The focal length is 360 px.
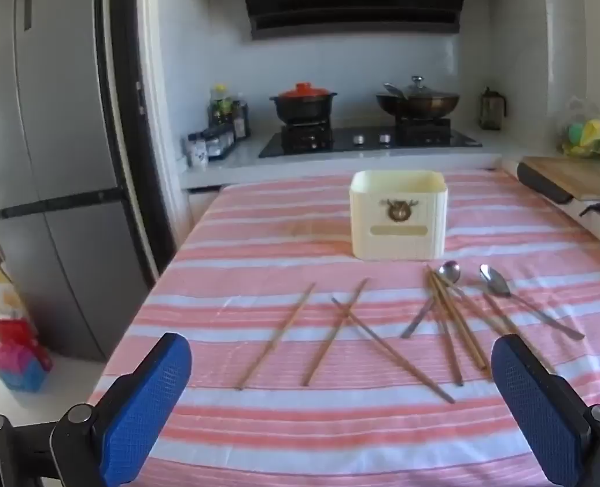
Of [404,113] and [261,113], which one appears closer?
[404,113]

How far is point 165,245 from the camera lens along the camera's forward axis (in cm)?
111.0

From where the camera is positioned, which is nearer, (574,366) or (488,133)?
(574,366)

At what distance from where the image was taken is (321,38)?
4.467 ft

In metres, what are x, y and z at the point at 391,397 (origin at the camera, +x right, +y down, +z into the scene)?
(0.095, 0.166, 0.348)

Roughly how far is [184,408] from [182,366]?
1.016 ft

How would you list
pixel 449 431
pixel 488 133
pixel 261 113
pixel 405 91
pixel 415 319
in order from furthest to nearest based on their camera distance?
pixel 261 113 > pixel 488 133 > pixel 405 91 > pixel 415 319 > pixel 449 431

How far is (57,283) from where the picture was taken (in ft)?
4.121

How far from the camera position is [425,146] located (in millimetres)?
1090

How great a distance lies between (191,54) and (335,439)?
1307mm

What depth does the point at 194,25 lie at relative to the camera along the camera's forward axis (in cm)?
115.7

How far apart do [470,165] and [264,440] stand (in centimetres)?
98.3

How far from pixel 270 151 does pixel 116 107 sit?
0.538 m

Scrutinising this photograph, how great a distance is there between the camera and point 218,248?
0.704 m

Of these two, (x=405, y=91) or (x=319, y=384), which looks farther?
(x=405, y=91)

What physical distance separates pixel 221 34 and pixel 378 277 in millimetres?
1356

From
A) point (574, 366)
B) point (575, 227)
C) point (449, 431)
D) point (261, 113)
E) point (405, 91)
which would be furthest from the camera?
point (261, 113)

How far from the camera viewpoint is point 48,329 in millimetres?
1405

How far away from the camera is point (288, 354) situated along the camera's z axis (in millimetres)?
430

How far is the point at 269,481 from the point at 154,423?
25.7 cm

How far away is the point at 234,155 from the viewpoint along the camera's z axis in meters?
1.211

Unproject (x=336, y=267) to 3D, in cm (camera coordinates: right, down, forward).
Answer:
(6.1, 4.0, 60.0)

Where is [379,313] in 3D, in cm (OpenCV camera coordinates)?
(10.9, 9.7, 48.1)
